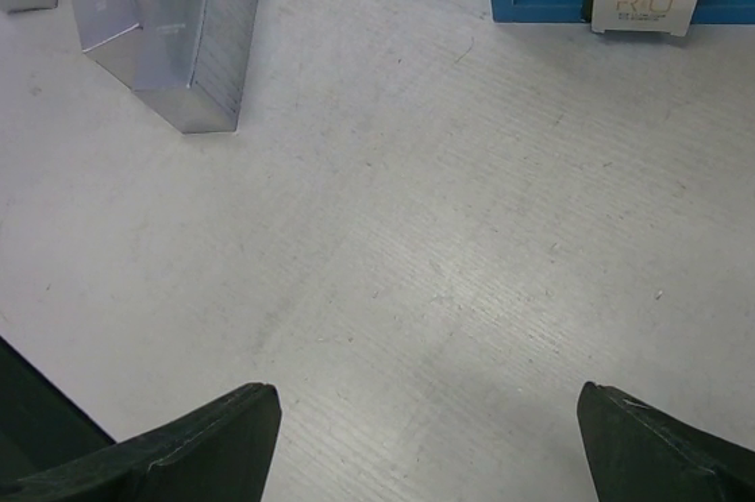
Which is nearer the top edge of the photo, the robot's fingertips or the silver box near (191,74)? the silver box near (191,74)
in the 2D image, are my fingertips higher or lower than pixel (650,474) higher
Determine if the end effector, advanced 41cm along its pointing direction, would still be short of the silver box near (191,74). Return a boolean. false
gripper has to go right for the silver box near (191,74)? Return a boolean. false
